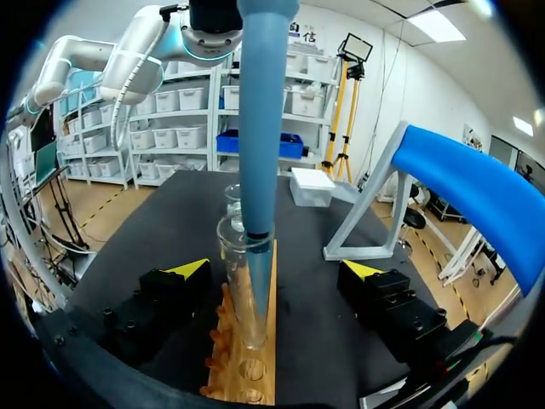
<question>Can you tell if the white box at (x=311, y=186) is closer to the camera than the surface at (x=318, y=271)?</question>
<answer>No.</answer>
